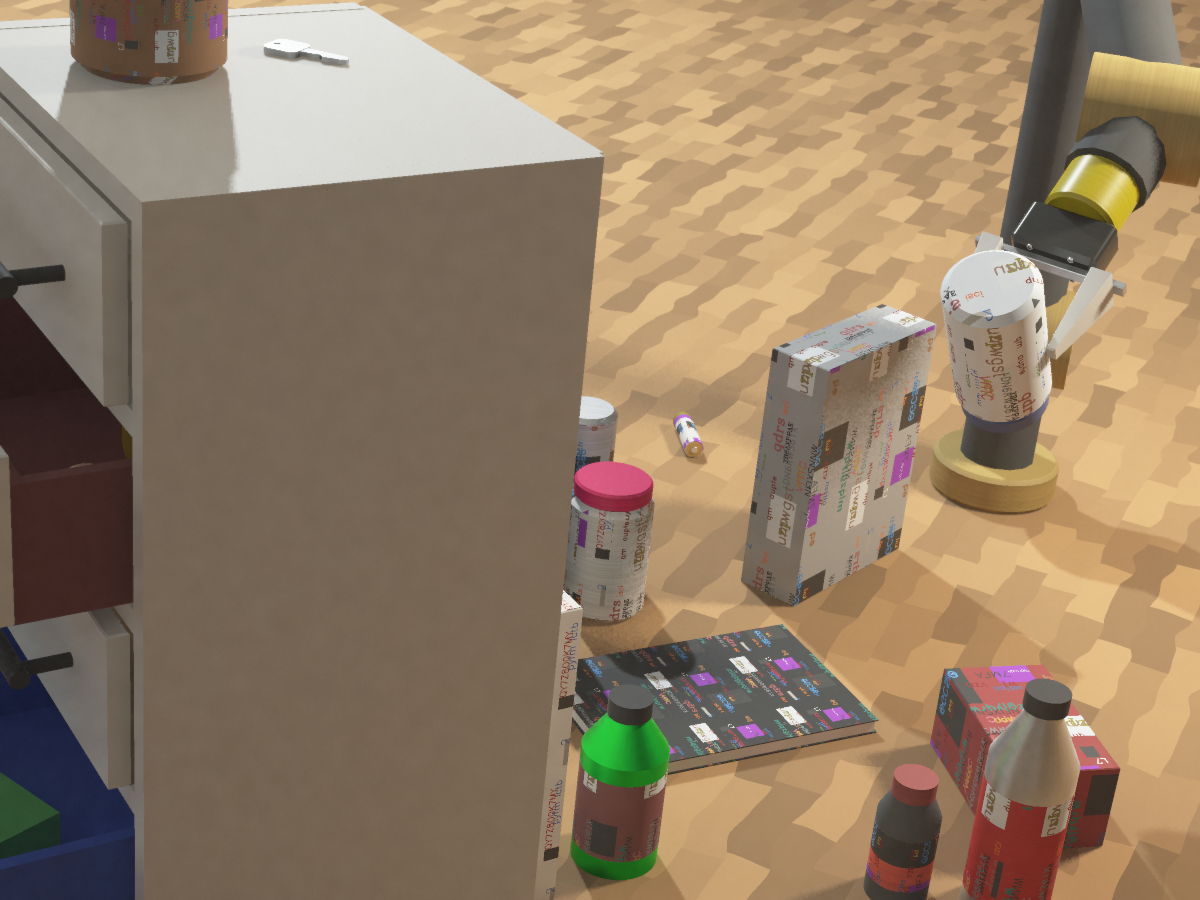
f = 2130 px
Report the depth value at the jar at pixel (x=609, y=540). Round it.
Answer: 1.7 meters, roughly.
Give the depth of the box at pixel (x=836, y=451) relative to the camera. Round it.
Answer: It's roughly 1.8 meters from the lens.
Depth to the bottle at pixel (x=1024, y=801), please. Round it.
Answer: Estimated at 1.4 meters.
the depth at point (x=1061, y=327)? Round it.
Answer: 1.6 meters.
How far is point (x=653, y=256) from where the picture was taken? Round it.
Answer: I'd estimate 2.5 meters.
